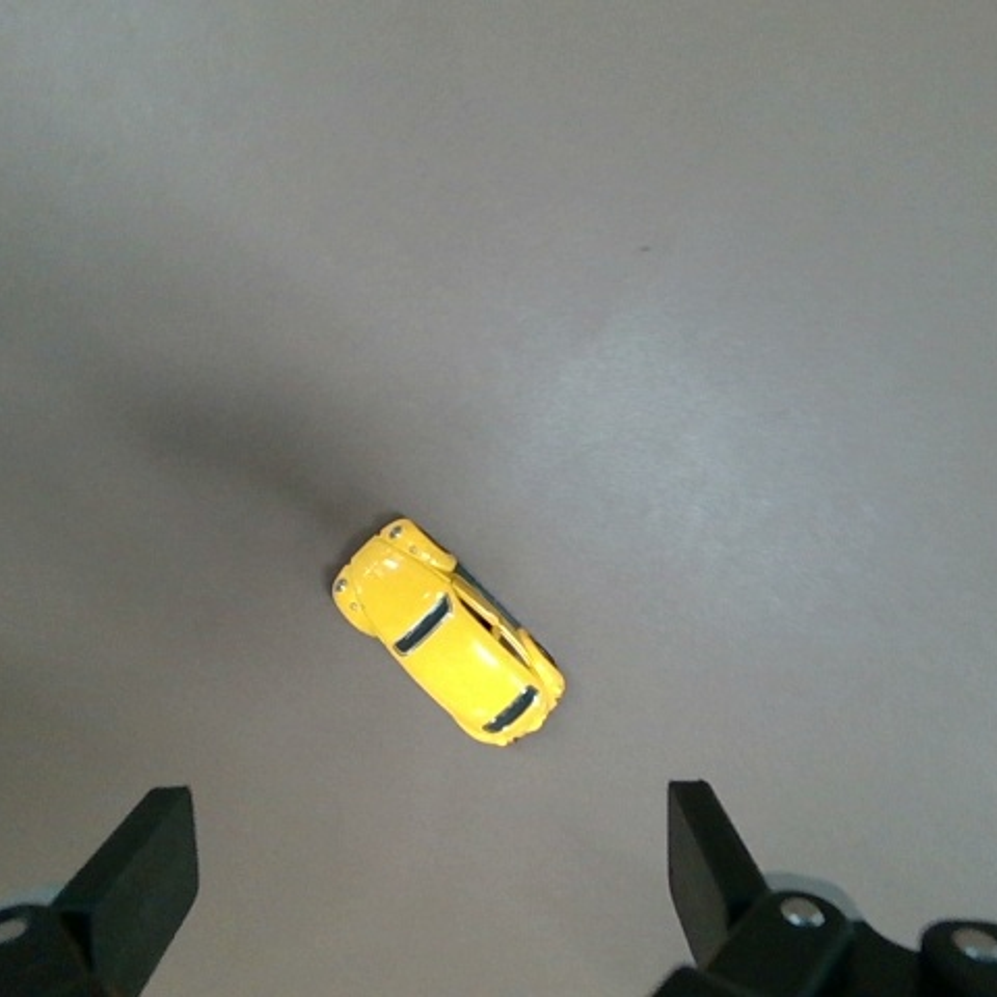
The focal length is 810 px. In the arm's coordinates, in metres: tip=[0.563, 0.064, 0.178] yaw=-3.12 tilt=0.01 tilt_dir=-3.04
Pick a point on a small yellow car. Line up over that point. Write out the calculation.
Small yellow car: at (406, 590)
Where the gripper would land: (451, 622)
Offset right in the image ≈ -0.017 m
Offset up in the image ≈ 0.010 m
Image right, in the arm's axes = (cos(yaw), sin(yaw)) = (cos(-3.12), sin(-3.12)) = (-1.000, -0.022)
Image up, in the arm's axes = (-sin(yaw), cos(yaw)) = (0.022, -1.000)
Move = offset right × image right + offset up × image up = -0.017 × (-1.000, -0.022) + 0.010 × (0.022, -1.000) = (0.017, -0.010) m
Goal = tip + move = (0.563, 0.064) + (0.017, -0.010) = (0.580, 0.054) m
Length of the move = √(0.017² + (-0.010)²) = 0.01972 m
Lined up before moving (within 0.02 m)? 0.01972 < 0.02, so yes
